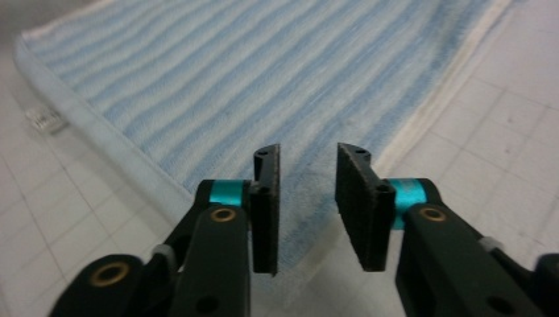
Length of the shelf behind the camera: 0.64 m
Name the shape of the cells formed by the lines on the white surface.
Squares or rectangles
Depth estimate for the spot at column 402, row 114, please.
149 mm
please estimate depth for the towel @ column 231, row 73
182 mm
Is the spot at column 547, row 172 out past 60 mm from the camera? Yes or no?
Yes
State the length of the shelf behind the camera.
0.64 m
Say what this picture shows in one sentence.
A black gripper is held open above a striped blue and white cloth on a white, grid-lined surface.
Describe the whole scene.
A blue and white striped cloth with a pale border lies on a white surface marked with a grid of thin lines. Two black gripper fingers with teal bands reach in from the bottom of the view. A small tag sticks out from the cloth's left edge.
